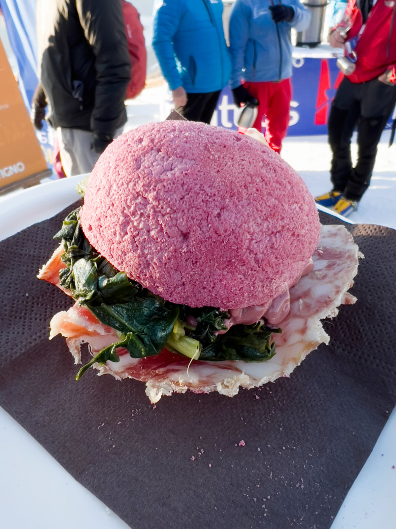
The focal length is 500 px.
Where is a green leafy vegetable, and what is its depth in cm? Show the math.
Position in the image: (150, 311)
Endpoints: (60, 270), (268, 359)
Span in pixels = √((268 − 60)² + (359 − 270)²) = 226 px
True span ≈ 9.8 cm
Distance = focal length × true span ÷ span in pixels = 500 × 9.8 ÷ 226 = 21.7 cm
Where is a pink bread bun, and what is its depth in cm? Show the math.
Position in the image: (201, 216)
Endpoints: (89, 182), (315, 247)
Span in pixels = √((315 − 89)² + (247 − 182)²) = 235 px
True span ≈ 9.3 cm
Distance = focal length × true span ÷ span in pixels = 500 × 9.3 ÷ 235 = 19.8 cm
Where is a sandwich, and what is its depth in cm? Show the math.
Position in the image: (196, 263)
Endpoints: (54, 253), (355, 274)
Span in pixels = √((355 − 54)² + (274 − 253)²) = 302 px
True span ≈ 12.5 cm
Distance = focal length × true span ÷ span in pixels = 500 × 12.5 ÷ 302 = 20.7 cm
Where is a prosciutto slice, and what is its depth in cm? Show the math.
Position in the image: (237, 373)
Endpoints: (100, 373), (353, 297)
Span in pixels = √((353 − 100)² + (373 − 297)²) = 264 px
True span ≈ 12.1 cm
Distance = focal length × true span ÷ span in pixels = 500 × 12.1 ÷ 264 = 22.9 cm
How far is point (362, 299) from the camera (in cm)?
26.0
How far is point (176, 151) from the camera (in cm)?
19.5
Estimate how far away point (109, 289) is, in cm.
21.1
